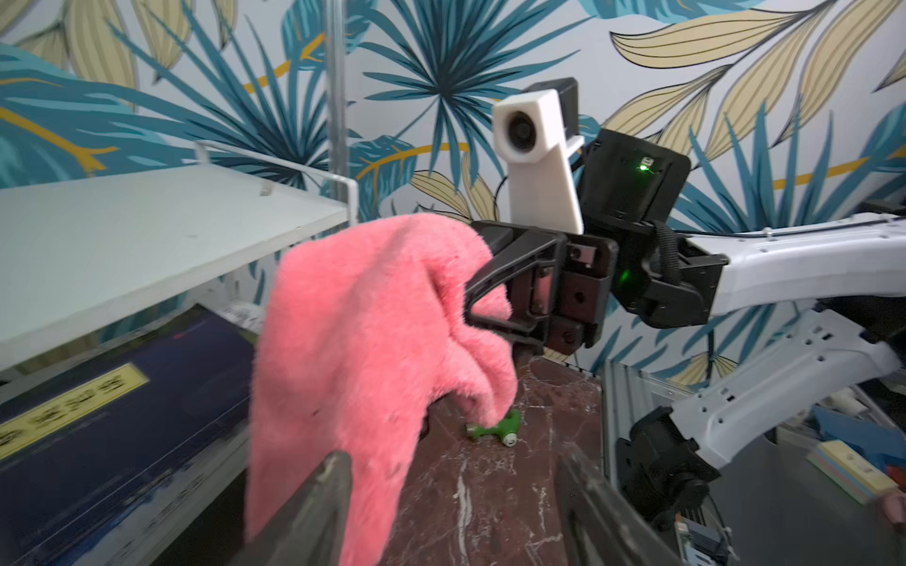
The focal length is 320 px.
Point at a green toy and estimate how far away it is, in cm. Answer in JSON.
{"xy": [507, 431], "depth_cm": 51.9}
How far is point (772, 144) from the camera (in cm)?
49.8
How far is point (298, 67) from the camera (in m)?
0.645
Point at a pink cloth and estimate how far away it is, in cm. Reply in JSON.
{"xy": [369, 345], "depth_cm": 11.5}
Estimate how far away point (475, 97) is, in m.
0.630
